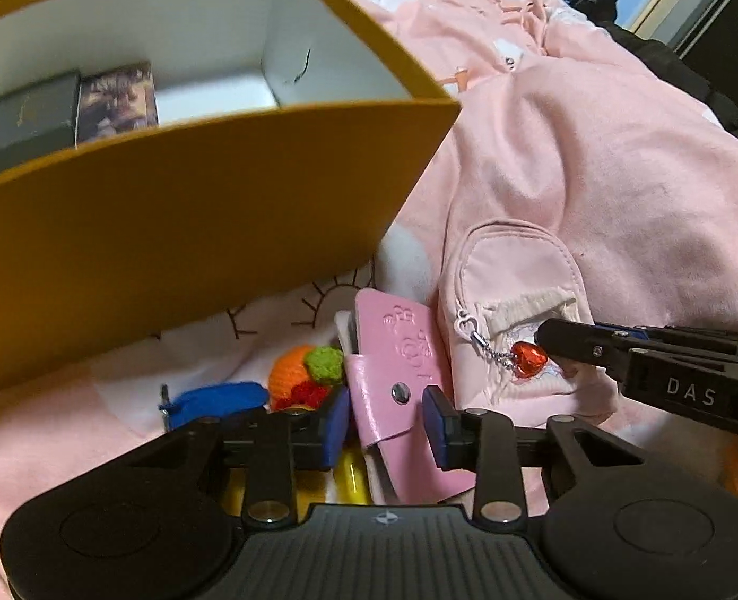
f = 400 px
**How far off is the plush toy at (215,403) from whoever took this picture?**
0.135 metres

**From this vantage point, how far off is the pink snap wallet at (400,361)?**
0.163 metres

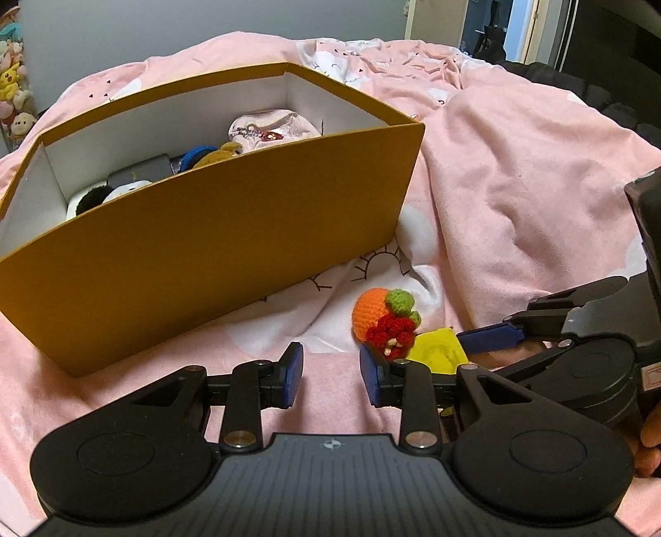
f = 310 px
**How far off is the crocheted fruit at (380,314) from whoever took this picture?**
0.198 metres

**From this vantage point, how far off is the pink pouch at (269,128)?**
0.287 metres

